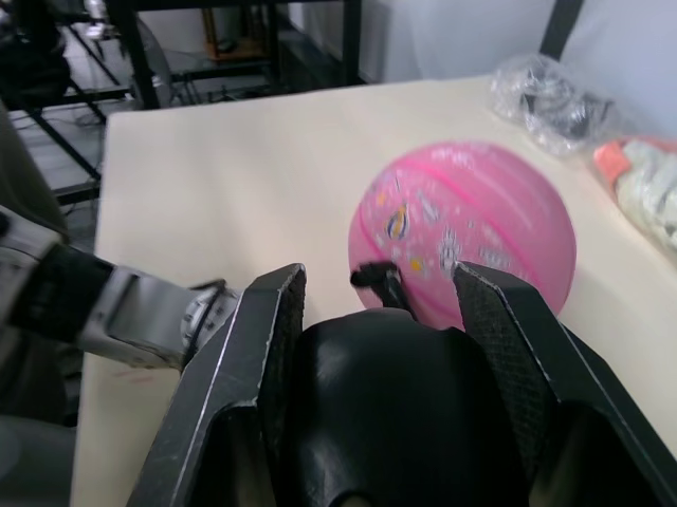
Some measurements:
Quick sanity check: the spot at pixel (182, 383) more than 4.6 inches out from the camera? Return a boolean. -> False
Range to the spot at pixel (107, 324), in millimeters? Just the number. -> 254
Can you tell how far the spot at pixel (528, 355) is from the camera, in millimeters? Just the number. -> 63
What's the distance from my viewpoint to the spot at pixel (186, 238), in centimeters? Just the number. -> 47.0
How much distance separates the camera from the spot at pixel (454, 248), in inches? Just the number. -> 10.2
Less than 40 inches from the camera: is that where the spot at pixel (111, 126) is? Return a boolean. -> True
